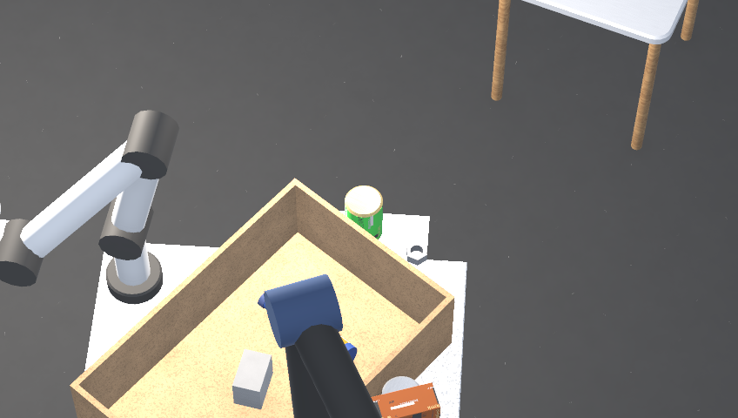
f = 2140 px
Work out how far the block at 252,379 is from the camera's viewpoint. Report lengths in m.
Approx. 3.97 meters.
I want to know how far the can at 365,209 is from the camera. Report lengths in m.
Approx. 4.13 meters.
how much behind the spot at 302,387 is the spot at 47,30
Report lengths in m.
Approx. 2.32 meters.
How distant is the nut at 416,247 from the spot at 279,141? Report lengths in m.
Approx. 1.27 meters.
distance the block at 252,379 and the can at 365,209
Report lengths in m.
Approx. 0.41 meters.
